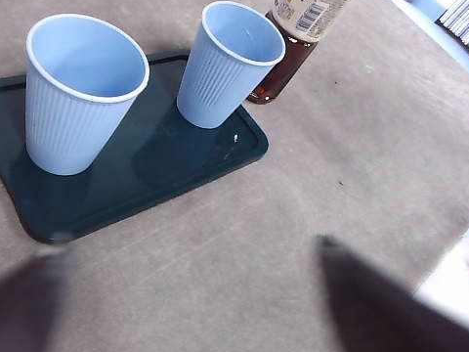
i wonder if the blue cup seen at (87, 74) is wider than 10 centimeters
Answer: no
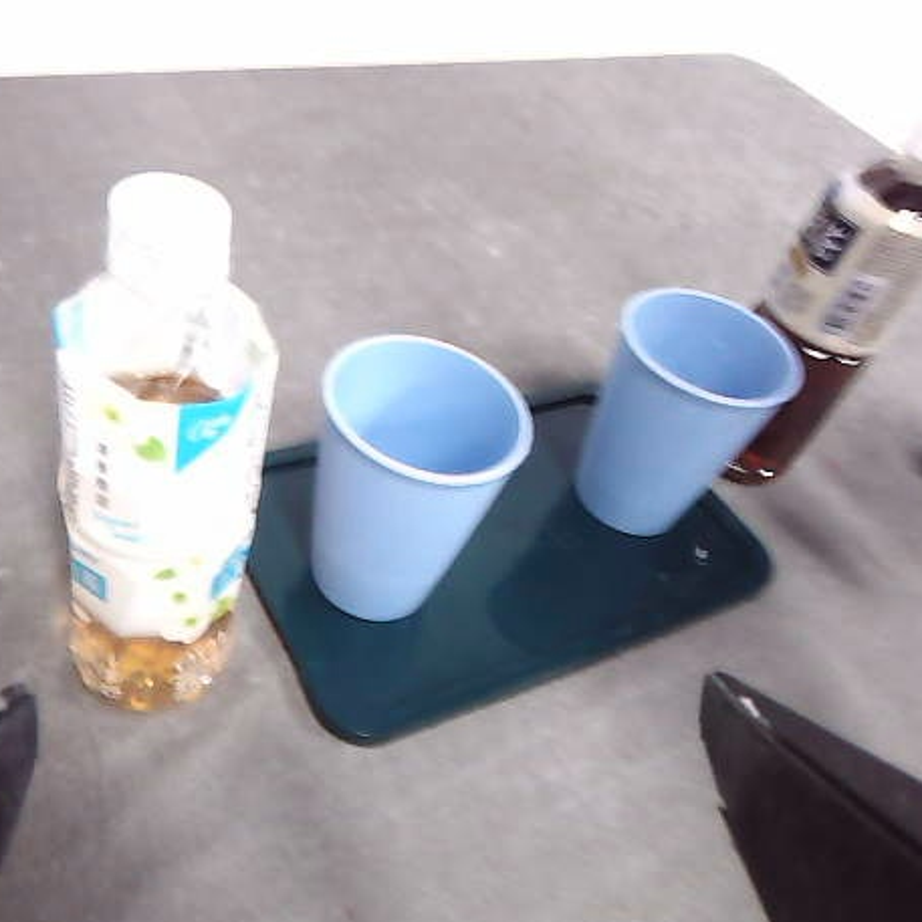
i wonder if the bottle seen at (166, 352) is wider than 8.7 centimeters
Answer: no
